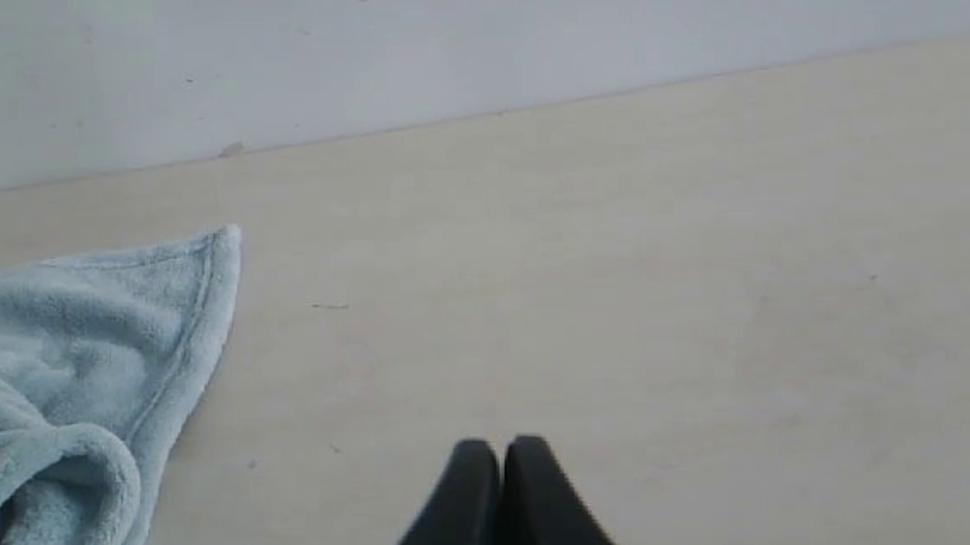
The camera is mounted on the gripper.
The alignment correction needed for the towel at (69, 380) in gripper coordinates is 23 cm left and 14 cm down.
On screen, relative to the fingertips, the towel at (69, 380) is higher.
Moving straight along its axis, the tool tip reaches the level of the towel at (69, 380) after 30 cm.
